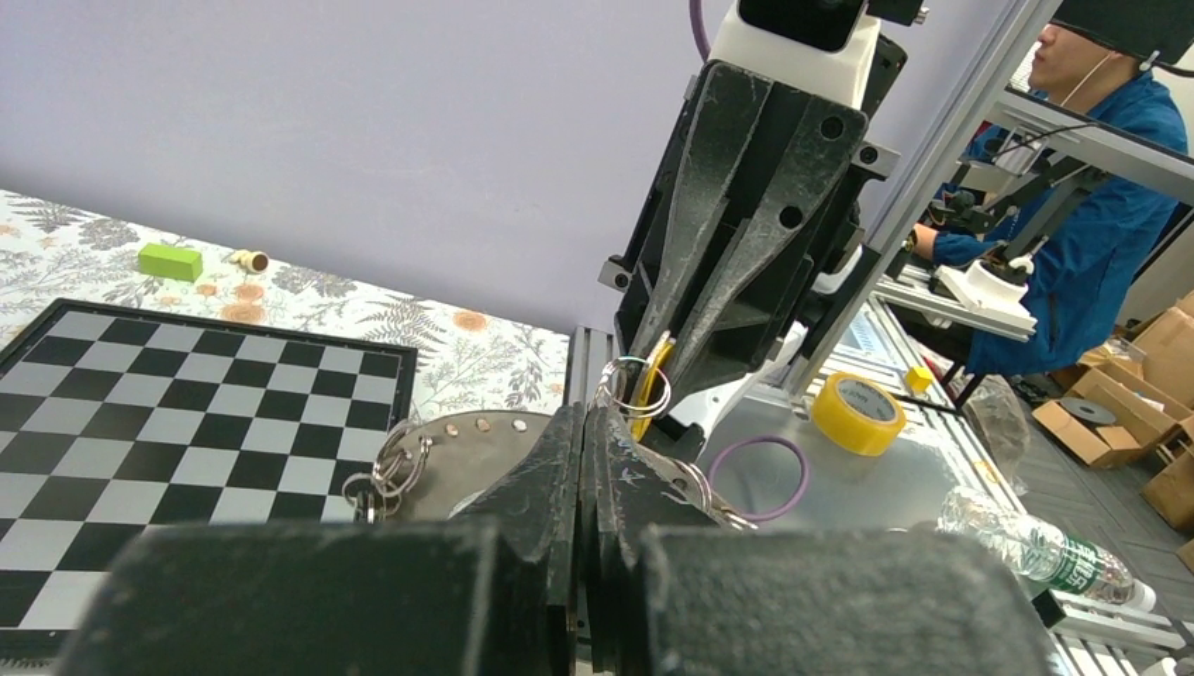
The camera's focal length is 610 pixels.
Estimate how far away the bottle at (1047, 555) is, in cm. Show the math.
Physical size ≈ 6.0 cm
Edges: (1036, 581), (1059, 529)
Apparent size = √((1059 - 1036)² + (581 - 529)²) = 57 px
Depth = focal length · physical size / apparent size = 610 · 6.0 / 57 = 64.2 cm
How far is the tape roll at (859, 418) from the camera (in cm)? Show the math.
Physical size ≈ 10.1 cm
Edges: (821, 391), (893, 439)
Apparent size = √((893 - 821)² + (439 - 391)²) = 87 px
Depth = focal length · physical size / apparent size = 610 · 10.1 / 87 = 70.8 cm
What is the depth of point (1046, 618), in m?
0.601
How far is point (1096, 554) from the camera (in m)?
0.626
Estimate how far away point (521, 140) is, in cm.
65.4
